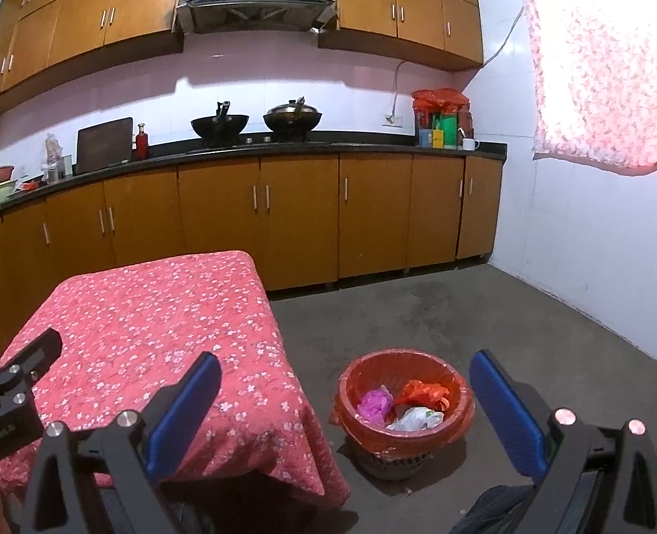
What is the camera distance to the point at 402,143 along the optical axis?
2.01m

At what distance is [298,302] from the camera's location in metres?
1.52

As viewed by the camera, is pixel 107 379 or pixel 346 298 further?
pixel 346 298

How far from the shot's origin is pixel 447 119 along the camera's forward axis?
1813 mm

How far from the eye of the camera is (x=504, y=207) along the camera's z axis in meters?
1.75

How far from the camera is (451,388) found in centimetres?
61.0

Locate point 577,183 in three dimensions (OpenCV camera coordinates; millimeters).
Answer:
(1350, -468, 1177)

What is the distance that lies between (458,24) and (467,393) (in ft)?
7.29

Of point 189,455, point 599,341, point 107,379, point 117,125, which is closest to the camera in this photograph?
point 189,455

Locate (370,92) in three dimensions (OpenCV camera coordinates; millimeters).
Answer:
(275, -1210, 1827)

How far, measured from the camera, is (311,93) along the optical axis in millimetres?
1718

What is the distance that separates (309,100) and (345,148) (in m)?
0.67

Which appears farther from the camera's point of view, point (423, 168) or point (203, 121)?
point (423, 168)

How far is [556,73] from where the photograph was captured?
1.07 meters

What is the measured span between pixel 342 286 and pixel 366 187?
22.08 inches

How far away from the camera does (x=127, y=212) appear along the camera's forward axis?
3.716 ft

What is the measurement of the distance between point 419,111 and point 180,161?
1.62 meters

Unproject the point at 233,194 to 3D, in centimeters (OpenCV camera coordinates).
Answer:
(-42.9, -32.4, 127.8)

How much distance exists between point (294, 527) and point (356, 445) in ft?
0.88

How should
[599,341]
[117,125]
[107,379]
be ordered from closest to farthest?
[107,379]
[599,341]
[117,125]

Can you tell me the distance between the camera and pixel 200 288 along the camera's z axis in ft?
1.81

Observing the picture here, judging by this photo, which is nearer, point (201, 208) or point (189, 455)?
point (189, 455)

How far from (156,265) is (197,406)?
69.0 centimetres
